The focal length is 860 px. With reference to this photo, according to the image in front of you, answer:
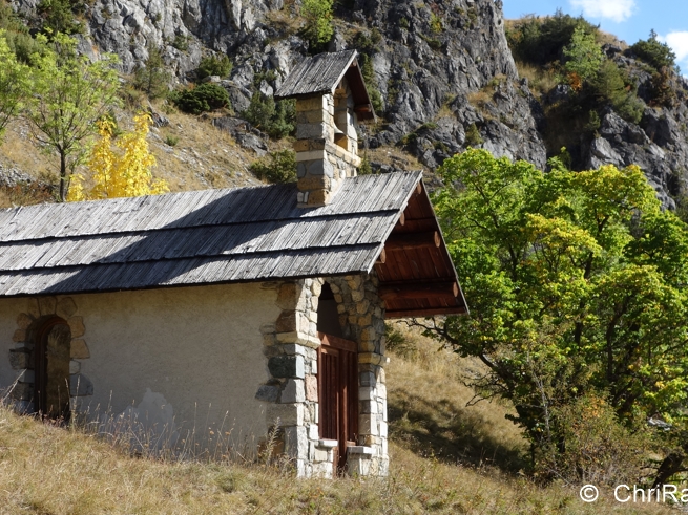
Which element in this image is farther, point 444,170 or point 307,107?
point 444,170

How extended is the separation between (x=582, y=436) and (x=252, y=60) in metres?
36.8

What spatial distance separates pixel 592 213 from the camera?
19754 mm

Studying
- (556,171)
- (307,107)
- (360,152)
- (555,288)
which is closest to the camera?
(307,107)

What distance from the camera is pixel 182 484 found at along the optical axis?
8.73 m

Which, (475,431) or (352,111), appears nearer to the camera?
(352,111)

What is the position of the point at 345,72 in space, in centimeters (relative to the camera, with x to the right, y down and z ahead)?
(1, -275, 1278)

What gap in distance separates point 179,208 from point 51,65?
1057 centimetres

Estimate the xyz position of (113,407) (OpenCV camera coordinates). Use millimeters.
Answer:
(-3098, 2022, 11486)

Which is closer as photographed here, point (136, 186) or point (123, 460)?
point (123, 460)

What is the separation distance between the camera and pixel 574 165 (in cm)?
5346

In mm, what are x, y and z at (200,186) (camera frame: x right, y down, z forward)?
(-5405, -2682, 32117)

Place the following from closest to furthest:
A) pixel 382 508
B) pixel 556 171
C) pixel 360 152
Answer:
1. pixel 382 508
2. pixel 556 171
3. pixel 360 152

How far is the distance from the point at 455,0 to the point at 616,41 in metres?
16.6

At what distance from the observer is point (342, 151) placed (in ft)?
42.0

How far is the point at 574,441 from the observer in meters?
13.7

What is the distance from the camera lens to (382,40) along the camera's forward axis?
51.0 metres

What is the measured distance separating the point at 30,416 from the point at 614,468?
8.62 meters

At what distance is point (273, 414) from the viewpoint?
10.7m

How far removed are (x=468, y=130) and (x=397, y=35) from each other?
764 centimetres

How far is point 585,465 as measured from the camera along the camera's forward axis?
1369 centimetres

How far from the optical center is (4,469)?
772cm

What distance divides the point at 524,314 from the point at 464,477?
4.58 m
